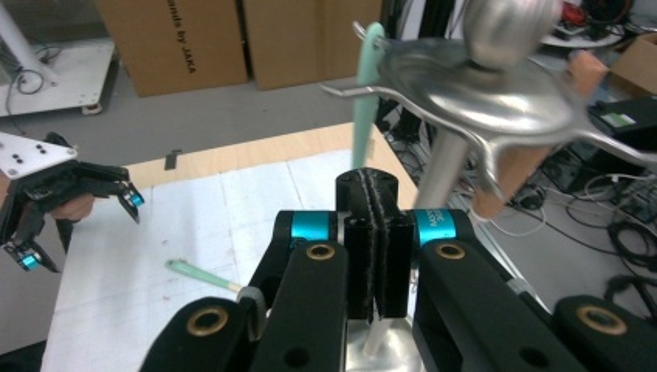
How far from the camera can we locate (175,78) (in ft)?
6.063

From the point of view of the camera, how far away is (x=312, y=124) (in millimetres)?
1755

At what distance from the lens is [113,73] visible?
203.4 cm

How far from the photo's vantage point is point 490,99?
0.123 meters

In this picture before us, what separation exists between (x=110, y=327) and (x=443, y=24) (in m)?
1.328

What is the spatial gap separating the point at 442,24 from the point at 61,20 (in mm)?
2515

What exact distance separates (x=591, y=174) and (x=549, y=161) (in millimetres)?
179

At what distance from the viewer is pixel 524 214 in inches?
55.23

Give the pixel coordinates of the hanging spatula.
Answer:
[364,121]

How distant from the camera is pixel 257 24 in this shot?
1685 mm

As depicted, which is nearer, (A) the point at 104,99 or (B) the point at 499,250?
(B) the point at 499,250

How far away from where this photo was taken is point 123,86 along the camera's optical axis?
194.3cm

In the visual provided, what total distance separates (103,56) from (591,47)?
309.7 centimetres

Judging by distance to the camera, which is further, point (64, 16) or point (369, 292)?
point (64, 16)

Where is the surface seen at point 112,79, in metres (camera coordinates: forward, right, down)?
(1.989, -1.290, -0.628)

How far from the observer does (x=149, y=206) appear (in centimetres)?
57.9

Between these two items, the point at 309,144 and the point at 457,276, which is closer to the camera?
the point at 457,276

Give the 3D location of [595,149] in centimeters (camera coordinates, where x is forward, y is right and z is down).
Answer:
(129.5, 103.4, -13.9)
